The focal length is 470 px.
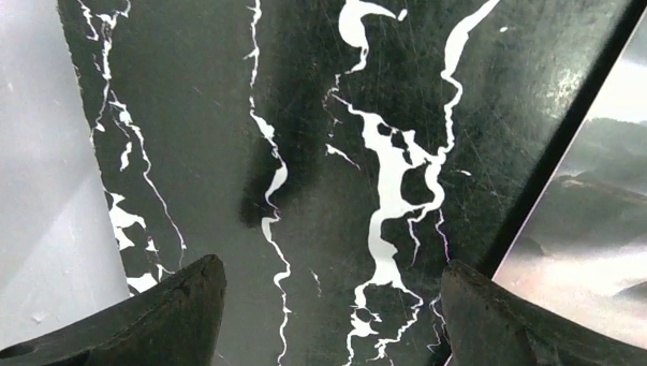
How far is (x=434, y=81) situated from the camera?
0.385 ft

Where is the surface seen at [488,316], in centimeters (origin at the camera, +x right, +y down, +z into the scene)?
(3.7, 3.0, 10.0)

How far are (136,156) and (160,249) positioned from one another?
0.127 ft

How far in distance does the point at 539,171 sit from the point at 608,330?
0.212ft

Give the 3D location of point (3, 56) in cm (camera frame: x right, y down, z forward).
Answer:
(-8.8, -3.5, 13.1)

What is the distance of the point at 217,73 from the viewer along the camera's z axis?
0.13 meters

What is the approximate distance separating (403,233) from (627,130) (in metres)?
0.07

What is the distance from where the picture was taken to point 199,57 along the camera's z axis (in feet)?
0.42

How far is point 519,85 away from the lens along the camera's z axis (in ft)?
0.37

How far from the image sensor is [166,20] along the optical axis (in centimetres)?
12.4

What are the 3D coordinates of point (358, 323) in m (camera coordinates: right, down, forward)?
(0.013, 0.052, 0.169)

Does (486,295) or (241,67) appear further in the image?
(241,67)

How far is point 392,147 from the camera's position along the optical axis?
0.13 m

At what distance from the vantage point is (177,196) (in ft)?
0.51

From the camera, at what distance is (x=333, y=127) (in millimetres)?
130

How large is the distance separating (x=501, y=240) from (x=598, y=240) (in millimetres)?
26

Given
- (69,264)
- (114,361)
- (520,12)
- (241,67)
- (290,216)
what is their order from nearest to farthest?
1. (114,361)
2. (520,12)
3. (241,67)
4. (290,216)
5. (69,264)

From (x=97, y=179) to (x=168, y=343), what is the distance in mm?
80

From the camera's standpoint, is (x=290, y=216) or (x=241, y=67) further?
(x=290, y=216)

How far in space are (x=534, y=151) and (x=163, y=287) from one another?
0.332 feet

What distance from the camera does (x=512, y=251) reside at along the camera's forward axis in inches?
5.40

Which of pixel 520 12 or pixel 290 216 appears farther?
pixel 290 216

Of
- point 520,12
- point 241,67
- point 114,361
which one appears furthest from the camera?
point 241,67
